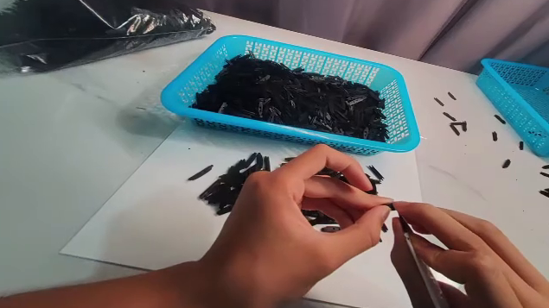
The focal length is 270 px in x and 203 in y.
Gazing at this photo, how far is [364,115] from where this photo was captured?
0.338 meters

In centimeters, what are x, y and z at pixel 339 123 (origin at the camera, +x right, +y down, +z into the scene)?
(7.9, -4.7, 33.1)

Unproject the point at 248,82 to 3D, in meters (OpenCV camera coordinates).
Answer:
(-0.036, -0.120, 0.343)

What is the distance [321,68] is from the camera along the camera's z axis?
0.389 meters

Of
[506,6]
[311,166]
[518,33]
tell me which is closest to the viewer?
[311,166]

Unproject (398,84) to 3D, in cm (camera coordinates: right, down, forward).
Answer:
(17.8, -12.7, 35.3)

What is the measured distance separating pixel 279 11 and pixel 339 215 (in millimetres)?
512

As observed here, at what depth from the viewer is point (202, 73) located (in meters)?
0.326

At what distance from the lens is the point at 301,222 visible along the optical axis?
0.173 metres

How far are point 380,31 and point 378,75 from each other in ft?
0.662

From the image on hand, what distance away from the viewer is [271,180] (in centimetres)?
17.0

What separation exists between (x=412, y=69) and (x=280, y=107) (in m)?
0.349

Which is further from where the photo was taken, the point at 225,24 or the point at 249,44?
the point at 225,24

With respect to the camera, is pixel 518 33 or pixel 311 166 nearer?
pixel 311 166

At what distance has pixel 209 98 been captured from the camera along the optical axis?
32.6 centimetres

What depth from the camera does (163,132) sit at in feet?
1.082

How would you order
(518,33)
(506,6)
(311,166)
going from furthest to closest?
(518,33) > (506,6) > (311,166)

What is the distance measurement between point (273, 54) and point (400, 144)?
25.2 centimetres

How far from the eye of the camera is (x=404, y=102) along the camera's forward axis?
323 millimetres

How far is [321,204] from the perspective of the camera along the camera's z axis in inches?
8.31

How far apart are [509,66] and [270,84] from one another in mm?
492

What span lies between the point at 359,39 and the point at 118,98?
1.543ft
